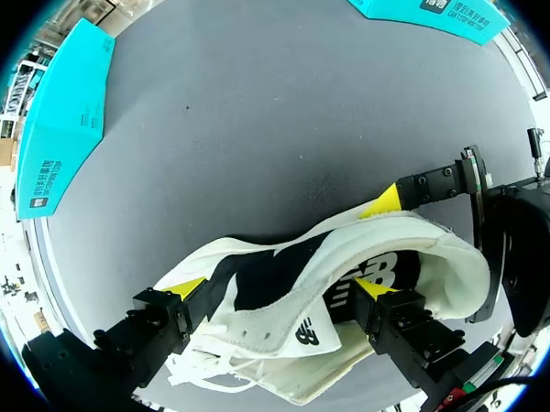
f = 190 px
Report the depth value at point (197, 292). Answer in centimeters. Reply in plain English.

Roughly 9.1 cm from the viewpoint.

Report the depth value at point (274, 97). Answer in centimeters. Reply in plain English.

Roughly 16.5 cm from the viewpoint.

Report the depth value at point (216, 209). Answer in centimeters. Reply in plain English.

Roughly 17.9 cm from the viewpoint.

